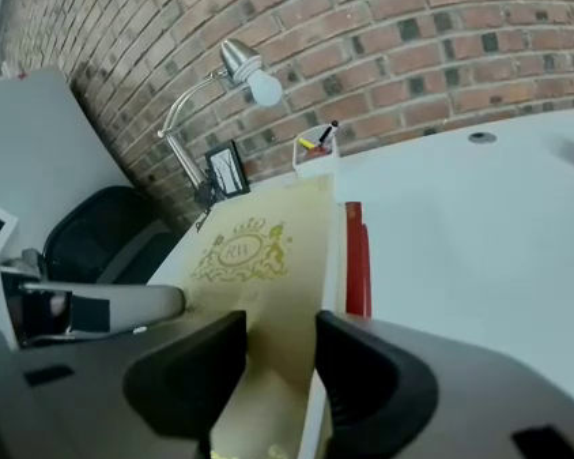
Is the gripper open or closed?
The gripper is open, with a gap between its fingers.
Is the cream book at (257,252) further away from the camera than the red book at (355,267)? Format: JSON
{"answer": false}
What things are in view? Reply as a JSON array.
["desk lamp", "brick wall", "cream book", "red book", "picture frame", "pen holder", "pens", "white table", "black chair", "gripper"]
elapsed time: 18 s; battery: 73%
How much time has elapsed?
18 seconds have elapsed.
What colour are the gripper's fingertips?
Black.
